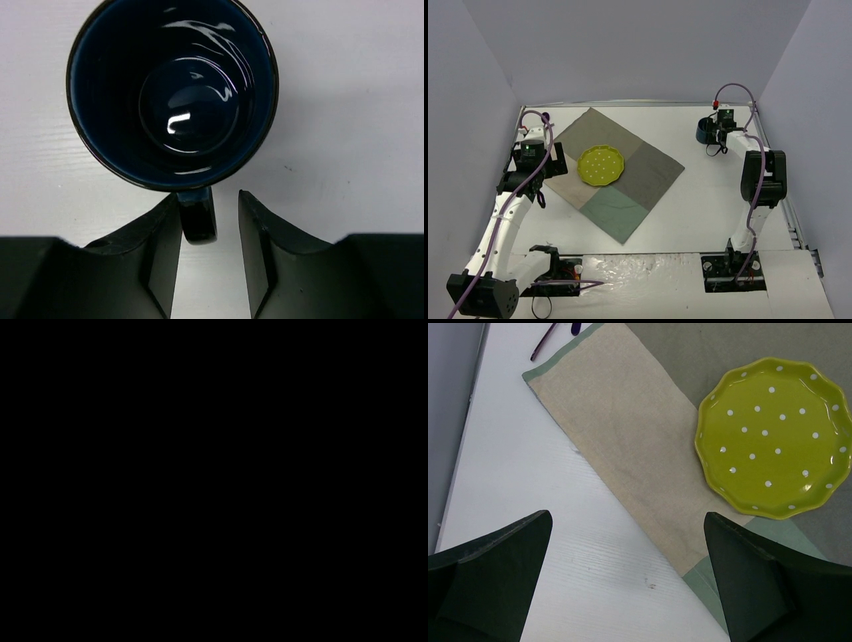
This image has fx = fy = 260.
Question: Of the spot at pixel (468, 469) and the spot at pixel (474, 554), which lies nearer to the camera?
Answer: spot at pixel (474, 554)

Question: Give me the range from the camera to the spot at pixel (744, 495). [metres]
Answer: 0.325

Question: How much is the distance from the plate at (776, 446) to the spot at pixel (480, 526), in metres?
Answer: 0.400

Question: Guess how far the plate at (776, 446) is from the lens. [metres]
Answer: 0.325

Question: At what distance from the camera does the spot at pixel (454, 537) appear, in metres?
Answer: 0.344

Question: What's the depth of the spot at pixel (797, 446) in this frame, in metres?
Answer: 0.324

Question: How far would I have to move to get from the spot at pixel (661, 501) to the spot at pixel (468, 469) in a straight line, in metres?
Answer: 0.261

